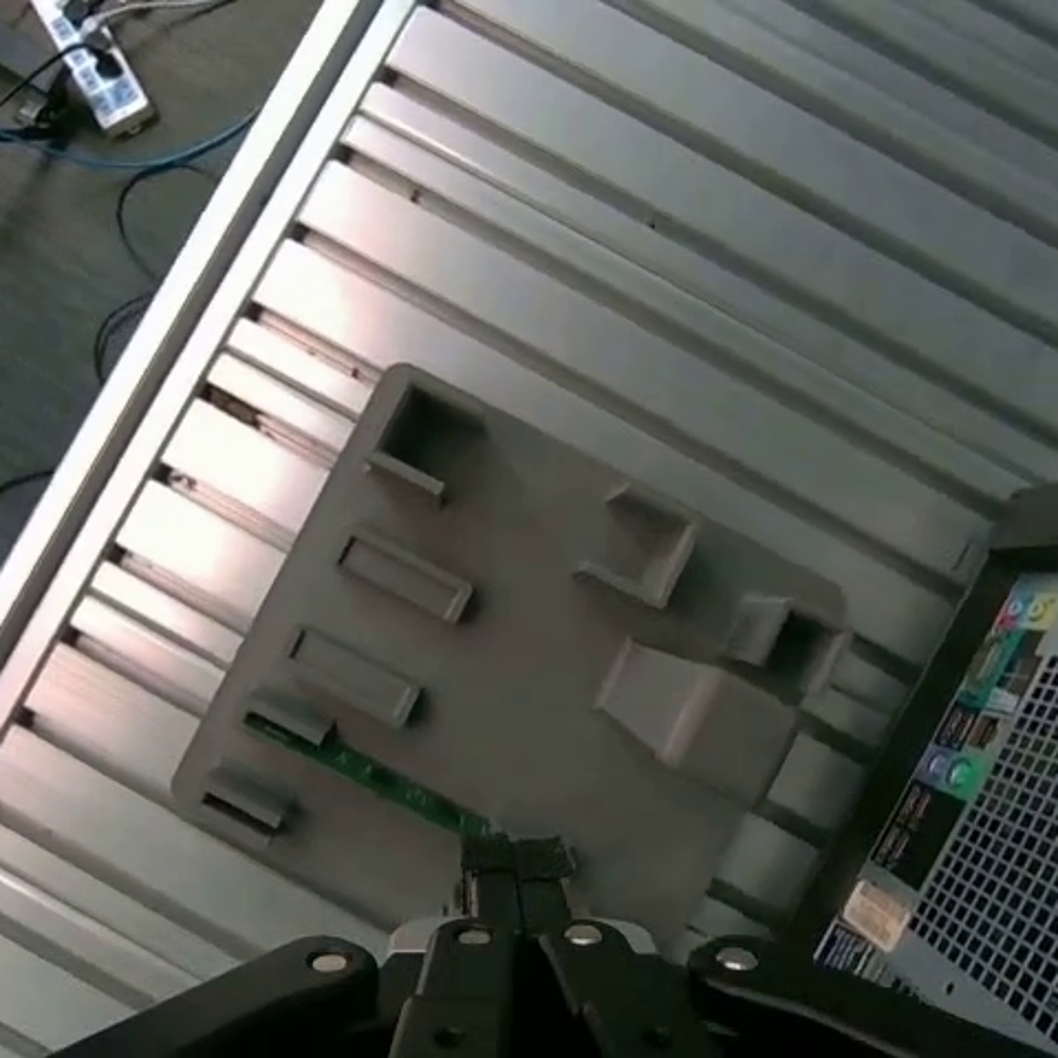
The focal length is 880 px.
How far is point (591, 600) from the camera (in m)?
0.360
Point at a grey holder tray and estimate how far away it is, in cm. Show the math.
Pixel: (501, 638)
Edges: (278, 575), (740, 818)
Apparent span = sqrt((740 - 278)^2 + (818 - 575)^2) = 522 px
True span: about 21.6 cm
Depth = focal length * true span / apparent span = 880 * 21.6 / 522 = 36.4 cm
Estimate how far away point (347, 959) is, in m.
0.111
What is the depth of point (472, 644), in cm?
36.0
